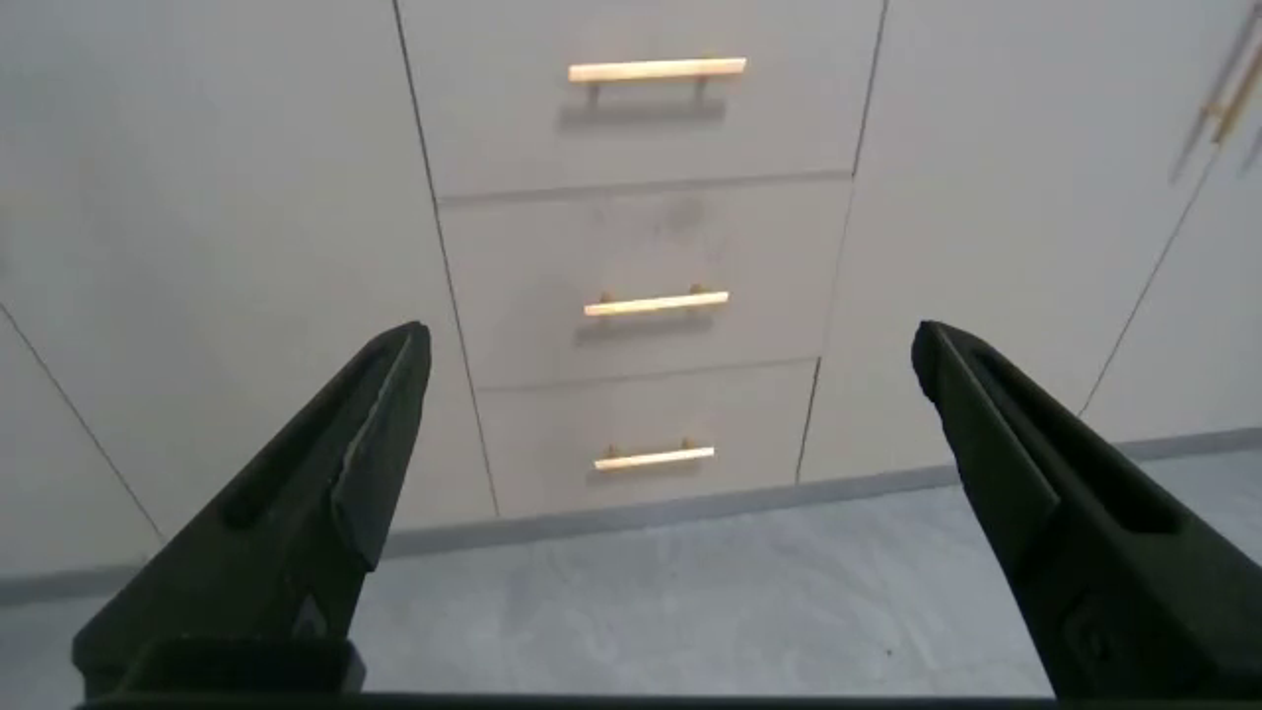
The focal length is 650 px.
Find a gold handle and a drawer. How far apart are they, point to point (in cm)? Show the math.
Gold handle: at (677, 68), depth: about 54.1 cm
Drawer: at (527, 131), depth: about 55.6 cm
Difference across the image: about 13.7 cm
Depth difference = 55.6 - 54.1 = 1.5 cm
Distance = sqrt(difference across the image^2 + depth difference^2) = sqrt(13.7^2 + 1.5^2) = 13.8 cm
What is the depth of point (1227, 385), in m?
0.946
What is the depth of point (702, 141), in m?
0.588
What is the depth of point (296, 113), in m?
0.515
